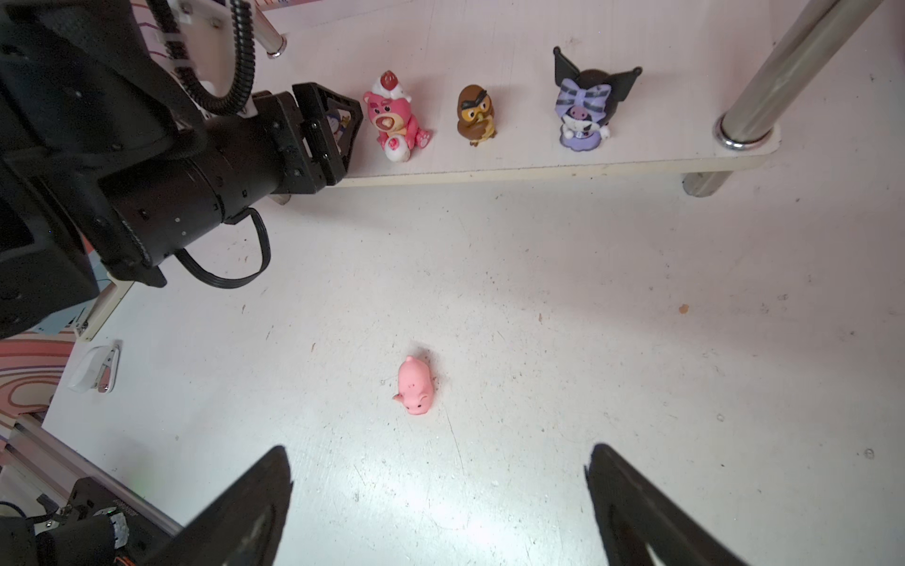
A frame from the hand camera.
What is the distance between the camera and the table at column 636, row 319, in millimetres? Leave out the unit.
269
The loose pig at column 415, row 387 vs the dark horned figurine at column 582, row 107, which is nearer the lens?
dark horned figurine
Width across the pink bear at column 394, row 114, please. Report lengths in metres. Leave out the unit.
0.034
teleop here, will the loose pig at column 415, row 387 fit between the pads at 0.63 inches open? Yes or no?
no
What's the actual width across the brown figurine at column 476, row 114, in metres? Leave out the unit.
0.030
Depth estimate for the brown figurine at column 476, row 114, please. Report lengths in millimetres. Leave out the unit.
250
